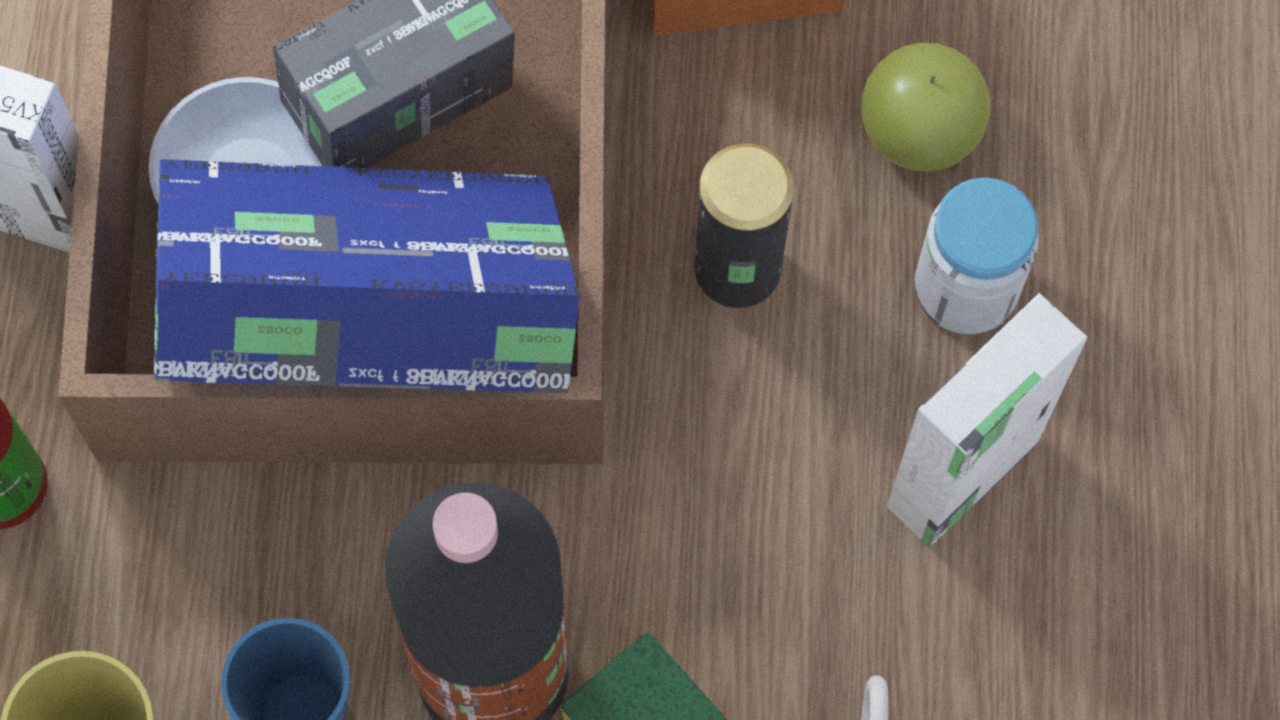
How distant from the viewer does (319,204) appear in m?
1.56

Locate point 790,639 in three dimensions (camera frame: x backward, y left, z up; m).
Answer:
(-1.604, -0.088, -0.163)

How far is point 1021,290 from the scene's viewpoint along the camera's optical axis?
1641 millimetres

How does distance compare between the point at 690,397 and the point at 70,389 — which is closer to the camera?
the point at 70,389

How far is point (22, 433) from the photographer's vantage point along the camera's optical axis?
5.153ft

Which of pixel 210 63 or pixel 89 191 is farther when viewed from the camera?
pixel 210 63

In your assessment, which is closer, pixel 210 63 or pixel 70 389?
pixel 70 389

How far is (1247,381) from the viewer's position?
5.442 ft

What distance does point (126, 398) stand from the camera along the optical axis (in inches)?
60.09

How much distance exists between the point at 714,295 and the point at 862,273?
9.4cm

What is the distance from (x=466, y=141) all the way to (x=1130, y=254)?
41.4cm

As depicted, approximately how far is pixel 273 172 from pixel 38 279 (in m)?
0.19

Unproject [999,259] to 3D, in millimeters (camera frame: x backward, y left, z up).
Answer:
(-1573, -205, 57)

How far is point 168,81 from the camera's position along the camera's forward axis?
5.630 ft

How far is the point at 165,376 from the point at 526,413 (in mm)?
203

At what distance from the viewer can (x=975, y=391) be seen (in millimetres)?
1461

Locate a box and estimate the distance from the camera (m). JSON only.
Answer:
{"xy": [391, 73], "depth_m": 1.595}

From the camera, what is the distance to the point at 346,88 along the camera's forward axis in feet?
5.22
